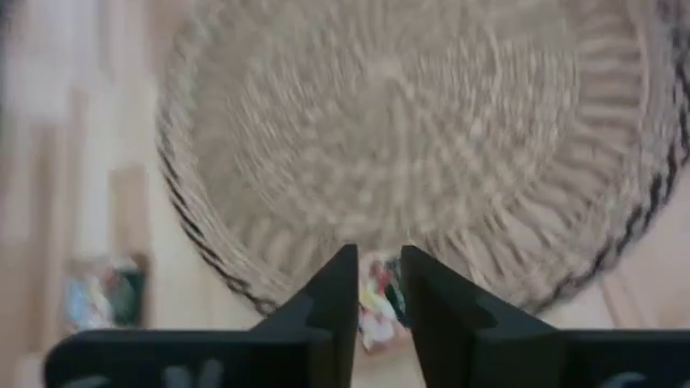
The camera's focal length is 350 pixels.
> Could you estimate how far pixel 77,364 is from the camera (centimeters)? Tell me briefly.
Somewhere near 3.7 centimeters.
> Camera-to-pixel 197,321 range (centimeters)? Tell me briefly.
That's 24.5 centimeters.
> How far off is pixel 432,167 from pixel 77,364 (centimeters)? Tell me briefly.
They're about 21.5 centimeters apart.
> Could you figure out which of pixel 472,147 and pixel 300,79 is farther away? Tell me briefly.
Pixel 300,79 lies farther out.
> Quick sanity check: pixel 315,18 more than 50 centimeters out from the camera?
No
